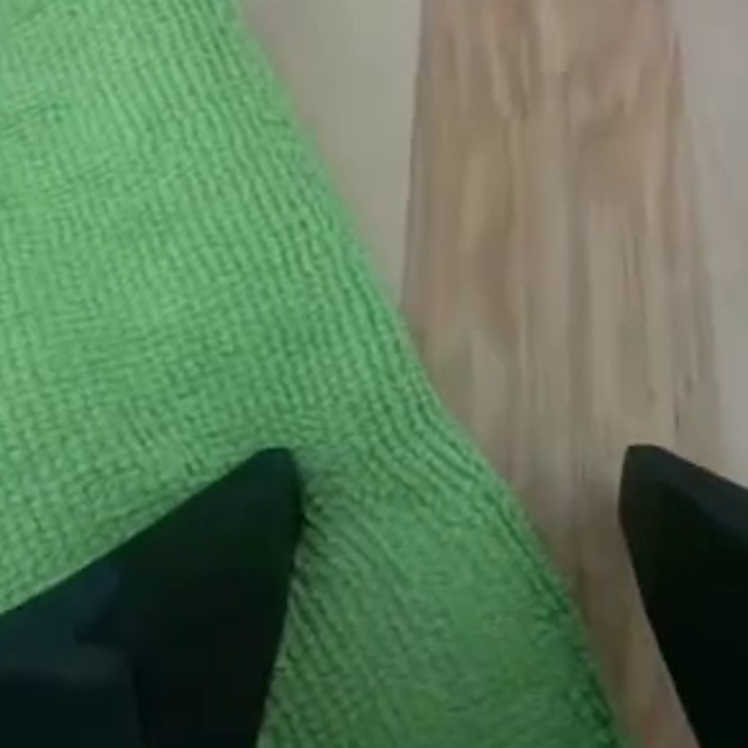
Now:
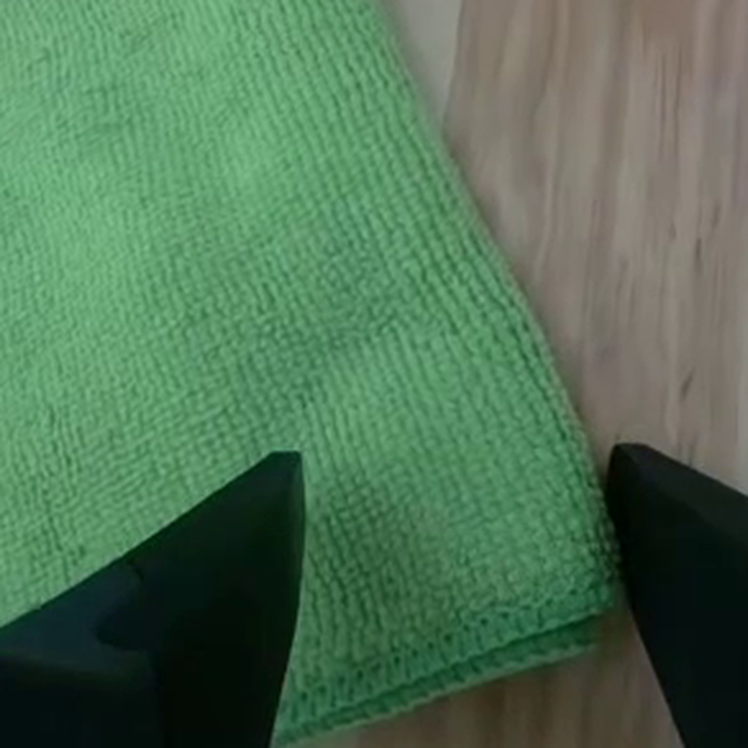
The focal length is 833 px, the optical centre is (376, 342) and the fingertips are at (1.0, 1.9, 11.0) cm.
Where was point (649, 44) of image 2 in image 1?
[606, 212]
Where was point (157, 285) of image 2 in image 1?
[43, 425]
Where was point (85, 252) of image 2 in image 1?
out of view
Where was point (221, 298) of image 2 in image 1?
[137, 451]
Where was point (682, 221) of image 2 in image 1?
[658, 384]
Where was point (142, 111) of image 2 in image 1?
[9, 208]
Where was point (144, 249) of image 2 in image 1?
[21, 377]
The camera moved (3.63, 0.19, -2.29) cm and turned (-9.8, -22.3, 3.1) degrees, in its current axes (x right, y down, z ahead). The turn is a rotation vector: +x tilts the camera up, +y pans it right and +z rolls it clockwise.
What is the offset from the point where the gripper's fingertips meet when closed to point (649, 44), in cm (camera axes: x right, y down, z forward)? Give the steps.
In image 1: (606, 212)
Lens distortion: small
Corrected for the turn = (606, 212) rotated by (9.8, 22.3, -3.1) degrees = (1031, -15)
Shift in x = 1031 − 649 = 382 px
Pixels from centre = 1031 − 376 = 655 px
Depth = (focal length × move right − pixels from centre × move ahead) / shift = (833 × 3.63 − 655 × (-2.29)) / 382 = (3023.79 − (-1499.95)) / 382 = 4523.74 / 382 = 11.8 cm
Right of the camera = (x − centre x) × depth / focal length = (649 − 376) × 11.8 / 833 = 3.9 cm
Down from the camera = (y − centre y) × depth / focal length = (44 − 342) × 11.8 / 833 = -4.2 cm
Offset = (right, down, depth) − fingertips = (3.9, -4.2, 11.8) − (1.0, 1.9, 11.0) = (2.9, -6.1, 0.8) cm
Would closing now pinch that exact spot? no
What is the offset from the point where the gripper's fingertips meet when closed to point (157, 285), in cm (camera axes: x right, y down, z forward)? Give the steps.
In image 1: (43, 425)
Lens distortion: small
Corrected for the turn = (43, 425) rotated by (9.8, 22.3, -3.1) degrees = (385, 288)
Shift in x = 385 − 157 = 228 px
Pixels from centre = 385 − 376 = 9 px
Depth = (focal length × move right − pixels from centre × move ahead) / shift = (833 × 3.63 − 9 × (-2.29)) / 228 = (3023.79 − (-20.61)) / 228 = 3044.4 / 228 = 13.4 cm
Right of the camera = (x − centre x) × depth / focal length = (157 − 376) × 13.4 / 833 = -3.5 cm
Down from the camera = (y − centre y) × depth / focal length = (285 − 342) × 13.4 / 833 = -0.9 cm
Offset = (right, down, depth) − fingertips = (-3.5, -0.9, 13.4) − (1.0, 1.9, 11.0) = (-4.5, -2.8, 2.4) cm
Would closing now pinch that exact spot? no
